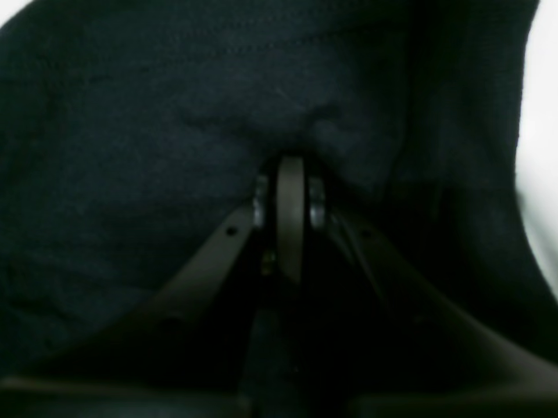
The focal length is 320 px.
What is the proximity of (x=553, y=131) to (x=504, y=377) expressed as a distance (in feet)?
0.337

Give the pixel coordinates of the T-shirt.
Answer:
[157, 116]

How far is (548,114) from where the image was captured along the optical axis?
0.106m

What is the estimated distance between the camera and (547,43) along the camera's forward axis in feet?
0.334

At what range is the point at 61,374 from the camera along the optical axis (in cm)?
4.9

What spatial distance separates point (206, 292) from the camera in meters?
0.066

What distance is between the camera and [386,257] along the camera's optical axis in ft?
0.245

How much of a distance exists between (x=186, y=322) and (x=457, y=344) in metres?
0.047

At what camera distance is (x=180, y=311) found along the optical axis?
0.202 feet

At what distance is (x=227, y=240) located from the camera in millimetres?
84

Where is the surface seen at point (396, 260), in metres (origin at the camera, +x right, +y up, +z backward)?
(0.028, -0.012, -0.073)

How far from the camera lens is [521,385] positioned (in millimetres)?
44

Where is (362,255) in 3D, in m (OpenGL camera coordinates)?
(0.020, -0.011, -0.076)
